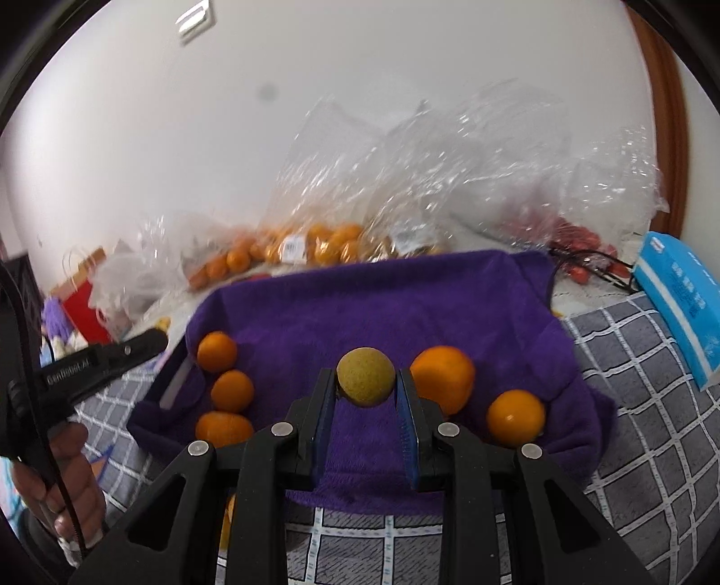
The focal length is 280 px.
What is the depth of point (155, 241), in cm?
29.1
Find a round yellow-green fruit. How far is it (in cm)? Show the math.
Location: (366, 377)
Edge pixels: (341, 358), (390, 394)
Span in pixels = √((390 − 341)² + (394 − 358)²) = 61 px
Physical span ≈ 2.6 cm
Depth = focal length × physical span ÷ span in pixels = 280 × 2.6 ÷ 61 = 11.9 cm
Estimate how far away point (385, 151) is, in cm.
31.8
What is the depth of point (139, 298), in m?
0.47
